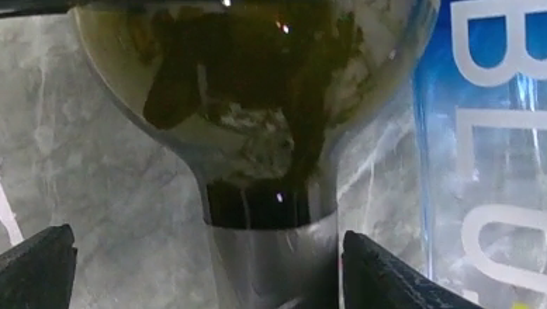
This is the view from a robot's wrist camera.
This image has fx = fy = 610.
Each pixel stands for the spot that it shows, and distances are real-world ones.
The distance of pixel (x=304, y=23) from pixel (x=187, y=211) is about 3.8 inches.
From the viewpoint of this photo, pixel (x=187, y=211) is 7.1 inches away.
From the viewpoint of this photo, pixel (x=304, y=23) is 3.8 inches away.
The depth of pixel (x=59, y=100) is 6.3 inches.
